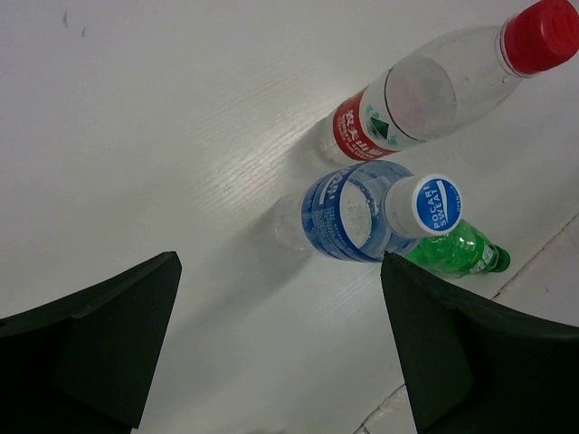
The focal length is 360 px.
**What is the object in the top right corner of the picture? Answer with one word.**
Bottle

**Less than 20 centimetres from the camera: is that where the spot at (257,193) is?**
no

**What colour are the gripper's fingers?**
The gripper's fingers are black.

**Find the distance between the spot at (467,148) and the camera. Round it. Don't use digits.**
forty-three centimetres

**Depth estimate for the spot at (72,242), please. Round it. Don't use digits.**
thirty centimetres

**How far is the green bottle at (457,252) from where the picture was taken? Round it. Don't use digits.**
thirty-five centimetres

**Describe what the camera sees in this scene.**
Several plastic bottles are on a pale, smooth surface, seen from above. They differ in their colours and labels, and some are upright while one looks to be lying down. Two dark gripper fingers reach in from the bottom of the picture.

